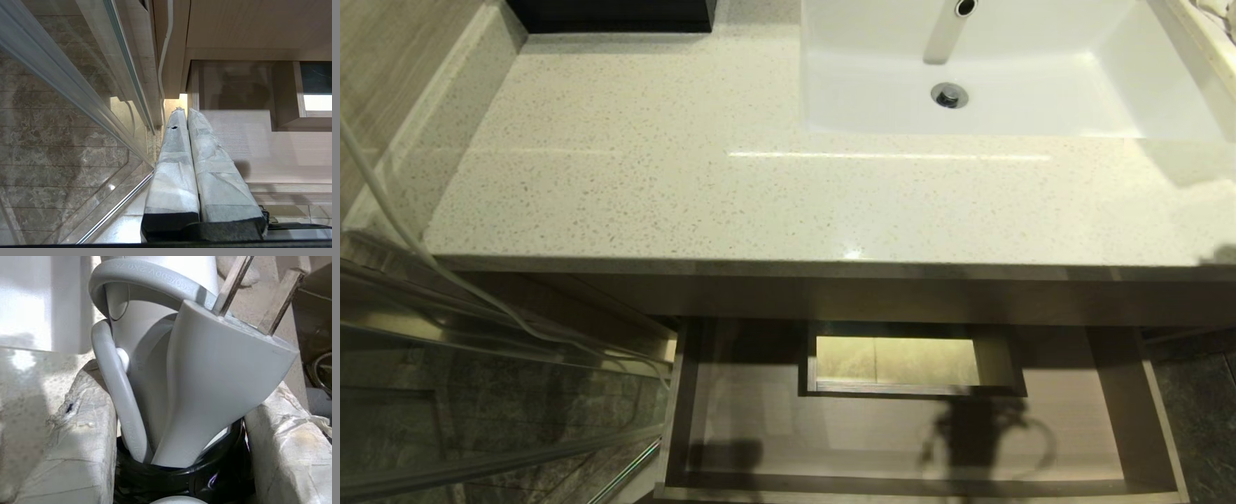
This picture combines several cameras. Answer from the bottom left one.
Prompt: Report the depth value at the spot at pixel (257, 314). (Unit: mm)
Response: Around 456 mm.

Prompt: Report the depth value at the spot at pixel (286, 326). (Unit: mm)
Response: Around 499 mm.

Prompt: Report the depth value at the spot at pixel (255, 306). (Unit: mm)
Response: Around 456 mm.

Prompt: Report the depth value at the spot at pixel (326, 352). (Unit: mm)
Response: Around 811 mm.

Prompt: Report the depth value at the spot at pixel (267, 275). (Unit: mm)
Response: Around 482 mm.

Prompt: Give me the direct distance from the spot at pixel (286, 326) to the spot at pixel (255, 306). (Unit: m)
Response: Around 0.071 m.

